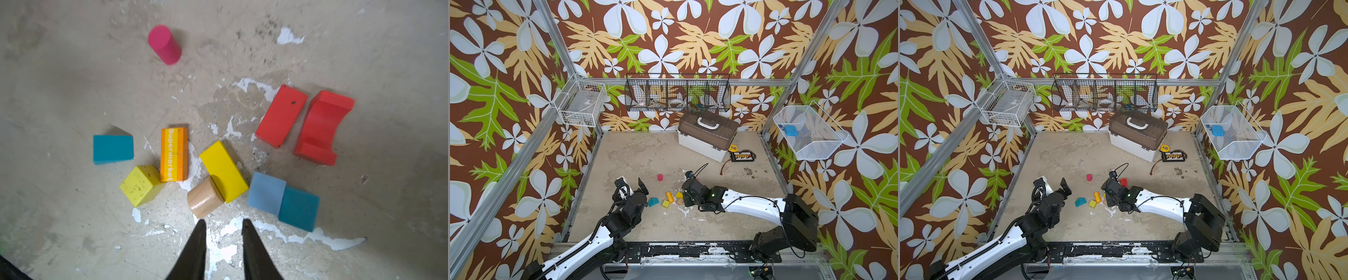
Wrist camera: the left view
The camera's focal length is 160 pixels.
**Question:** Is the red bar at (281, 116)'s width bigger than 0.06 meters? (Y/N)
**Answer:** N

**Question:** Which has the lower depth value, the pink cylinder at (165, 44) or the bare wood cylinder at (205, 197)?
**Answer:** The bare wood cylinder

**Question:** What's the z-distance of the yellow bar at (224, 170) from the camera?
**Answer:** 0.17 meters

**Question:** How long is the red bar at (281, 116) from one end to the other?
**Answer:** 0.06 meters

